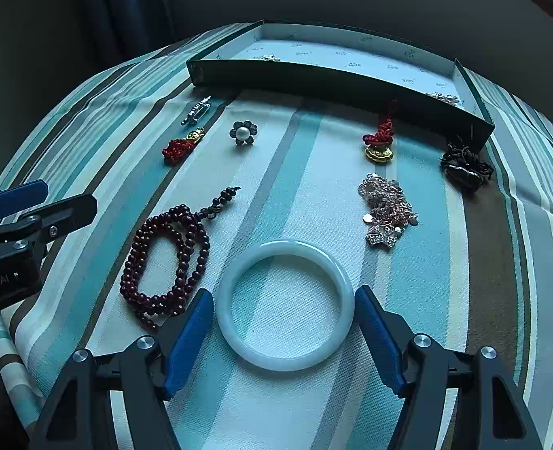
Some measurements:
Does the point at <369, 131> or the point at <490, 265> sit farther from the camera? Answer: the point at <369, 131>
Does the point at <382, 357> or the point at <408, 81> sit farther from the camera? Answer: the point at <408, 81>
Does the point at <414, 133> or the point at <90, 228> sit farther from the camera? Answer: the point at <414, 133>
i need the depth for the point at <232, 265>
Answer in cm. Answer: 12.6 cm
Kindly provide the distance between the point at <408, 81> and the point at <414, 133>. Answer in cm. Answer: 12.5 cm
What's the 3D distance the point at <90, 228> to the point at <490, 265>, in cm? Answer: 29.6 cm
